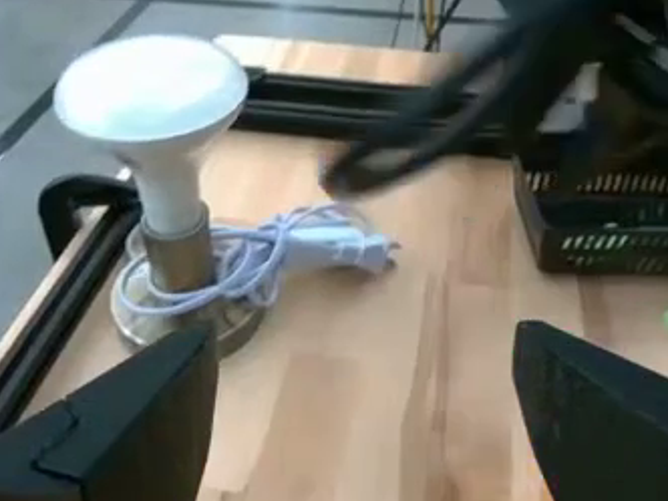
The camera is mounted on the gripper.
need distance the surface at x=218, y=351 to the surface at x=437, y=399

13.2 centimetres

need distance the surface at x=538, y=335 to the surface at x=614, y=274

38.5 centimetres

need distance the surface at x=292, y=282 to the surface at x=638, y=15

27.7 centimetres

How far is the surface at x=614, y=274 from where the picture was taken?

45.1 centimetres

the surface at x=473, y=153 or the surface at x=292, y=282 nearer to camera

the surface at x=292, y=282

